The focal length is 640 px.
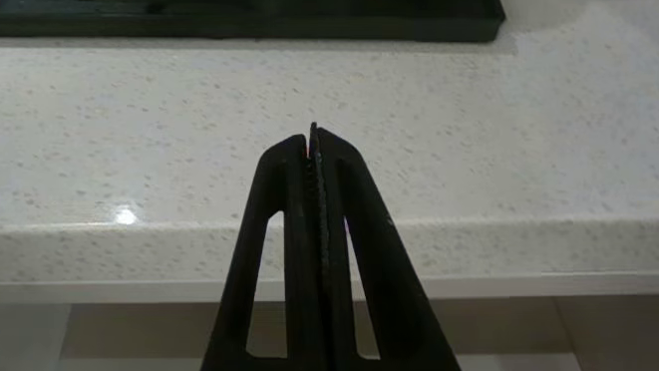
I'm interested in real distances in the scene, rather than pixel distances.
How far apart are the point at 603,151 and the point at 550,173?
3.5cm

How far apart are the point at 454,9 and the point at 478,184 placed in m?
0.157

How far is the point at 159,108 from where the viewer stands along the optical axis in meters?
0.354

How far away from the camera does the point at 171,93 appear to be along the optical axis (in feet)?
1.200

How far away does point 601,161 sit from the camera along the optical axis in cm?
33.6

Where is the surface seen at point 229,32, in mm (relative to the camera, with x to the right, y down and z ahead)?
(-63, -97, 403)

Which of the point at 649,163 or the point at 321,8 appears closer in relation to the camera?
the point at 649,163

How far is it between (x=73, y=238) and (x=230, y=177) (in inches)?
3.16

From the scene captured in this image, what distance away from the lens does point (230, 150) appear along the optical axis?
0.330 meters

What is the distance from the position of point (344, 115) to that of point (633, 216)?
0.147 metres

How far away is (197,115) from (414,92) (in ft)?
0.401

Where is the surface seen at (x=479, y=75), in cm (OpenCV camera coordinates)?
(8.6, -6.4, 38.6)

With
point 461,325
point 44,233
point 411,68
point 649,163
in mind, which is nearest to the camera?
point 44,233

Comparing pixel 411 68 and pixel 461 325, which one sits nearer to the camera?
pixel 411 68

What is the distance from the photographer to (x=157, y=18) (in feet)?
1.305

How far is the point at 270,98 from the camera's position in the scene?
0.365 meters

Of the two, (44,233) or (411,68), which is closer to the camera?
(44,233)

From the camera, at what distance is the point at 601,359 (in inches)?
25.73

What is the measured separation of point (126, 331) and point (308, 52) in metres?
0.435

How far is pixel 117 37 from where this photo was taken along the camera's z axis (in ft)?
1.336

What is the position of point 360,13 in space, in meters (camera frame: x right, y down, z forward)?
(0.019, -0.112, 0.424)

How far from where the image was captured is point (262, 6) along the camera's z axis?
0.431 meters

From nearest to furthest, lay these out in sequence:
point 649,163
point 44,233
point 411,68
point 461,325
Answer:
point 44,233 < point 649,163 < point 411,68 < point 461,325
